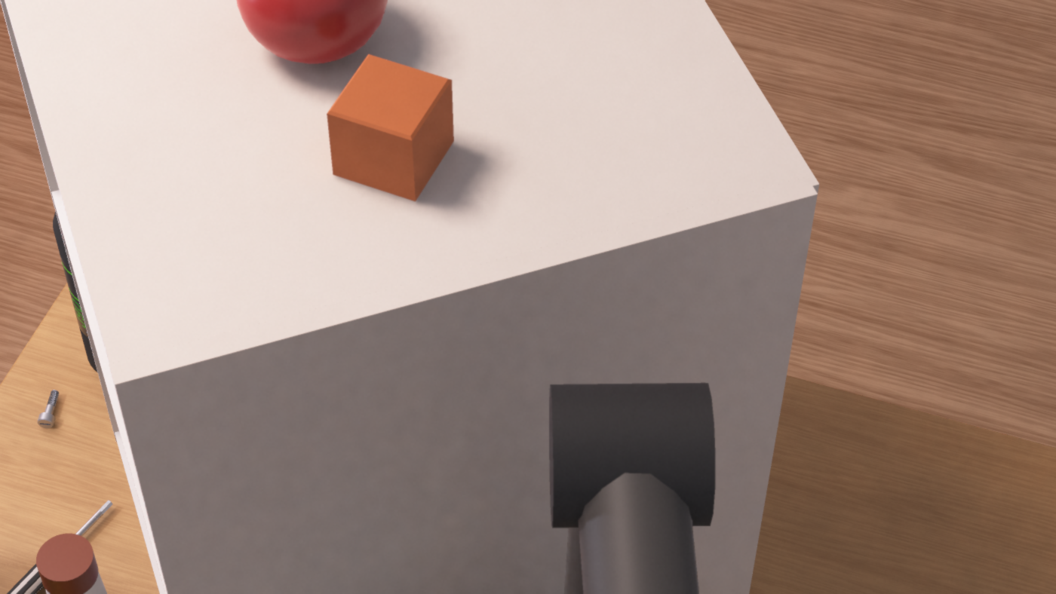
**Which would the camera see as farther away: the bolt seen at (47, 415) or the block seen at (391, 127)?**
That's the bolt.

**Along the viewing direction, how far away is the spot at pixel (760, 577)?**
Somewhere near 1.31 m.

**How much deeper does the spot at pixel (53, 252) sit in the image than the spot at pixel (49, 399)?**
Just about 1.03 m.

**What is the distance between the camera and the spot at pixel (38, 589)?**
It's roughly 1.30 m from the lens.

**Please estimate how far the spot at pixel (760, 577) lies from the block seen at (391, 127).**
My estimate is 0.59 m.

